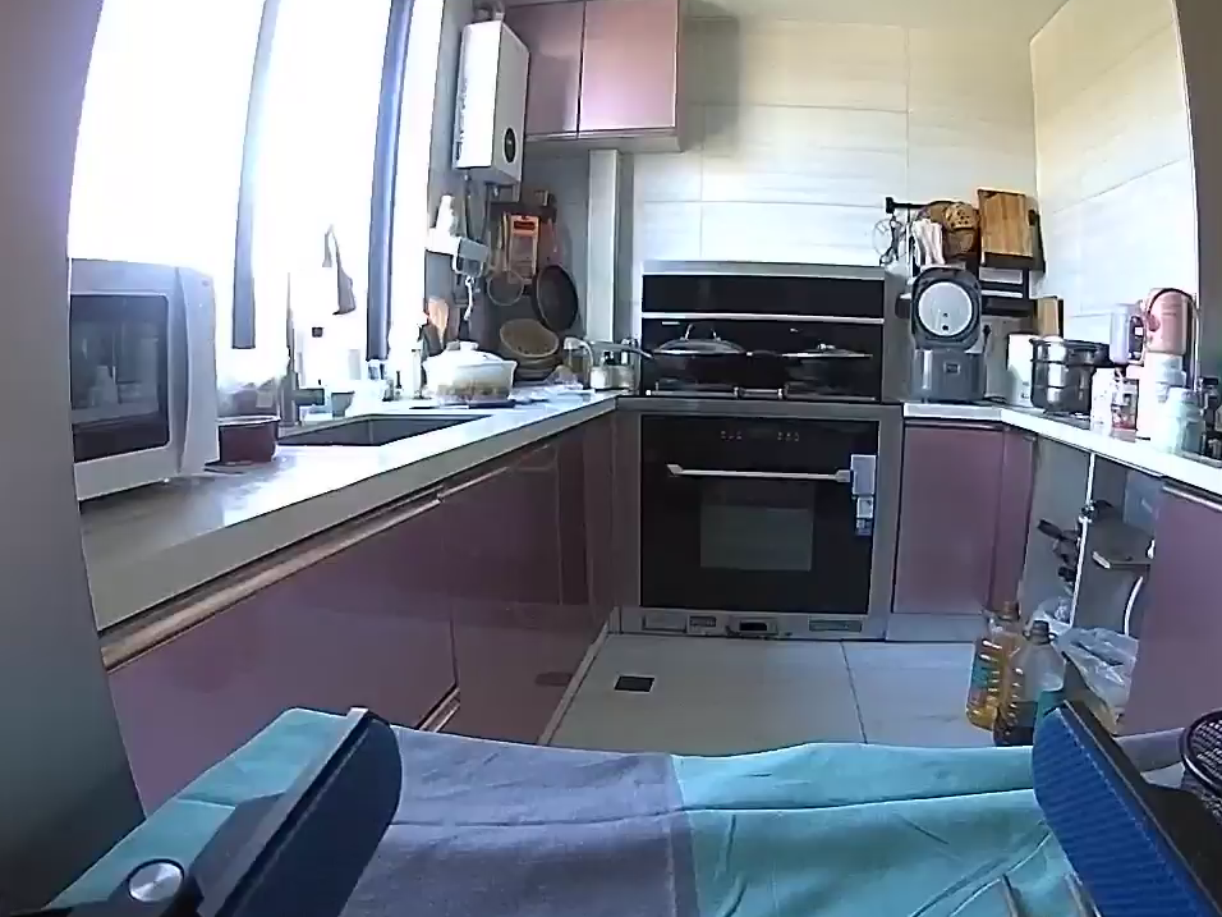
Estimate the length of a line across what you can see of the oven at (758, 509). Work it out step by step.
Physical size ≈ 74.9 cm
Edges: (754, 636), (762, 401)
Size in pixels = √((762 - 754)² + (636 - 401)²) = 235 px
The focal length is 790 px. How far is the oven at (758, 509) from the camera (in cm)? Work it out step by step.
Depth = focal length · physical size / size in pixels = 790 · 74.9 / 235 = 251.8 cm
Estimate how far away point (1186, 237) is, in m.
1.630
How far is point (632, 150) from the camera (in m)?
2.720
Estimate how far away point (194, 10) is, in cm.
115.9
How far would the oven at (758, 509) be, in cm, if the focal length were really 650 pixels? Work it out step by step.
Depth = focal length · physical size / size in pixels = 650 · 74.9 / 235 = 207.2 cm
